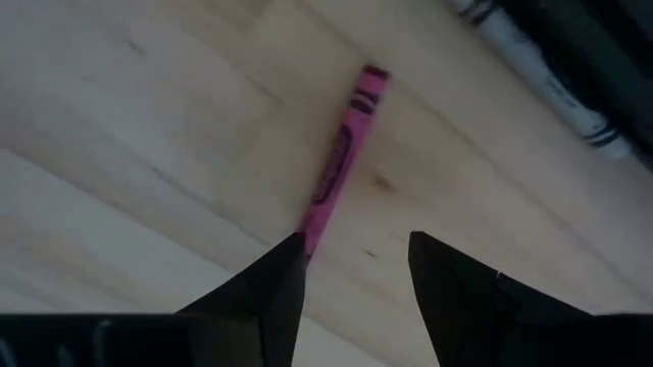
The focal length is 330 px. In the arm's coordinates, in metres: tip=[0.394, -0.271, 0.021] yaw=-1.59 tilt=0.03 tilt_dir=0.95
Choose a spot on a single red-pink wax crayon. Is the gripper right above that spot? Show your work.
Single red-pink wax crayon: at (340, 162)
Going straight down, the gripper lands at: (358, 214)
Offset right in the picture: about -0.008 m
Offset up in the picture: about 0.021 m
Picture right, in the arm's axes = (cos(yaw), sin(yaw)) = (cos(-1.59), sin(-1.59)) = (-0.019, -1.000)
Picture up, in the arm's axes = (-sin(yaw), cos(yaw)) = (1.000, -0.019)
Move = offset right * picture right + offset up * picture up = -0.008 * (-0.019, -1.000) + 0.021 * (1.000, -0.019) = (0.021, 0.008) m
New position = tip + move = (0.394, -0.271) + (0.021, 0.008) = (0.415, -0.263) m
Length of the move = sqrt(0.021^2 + 0.008^2) = 0.022 m
Lined up (within 0.02 m)? 0.022 >= 0.02, so no
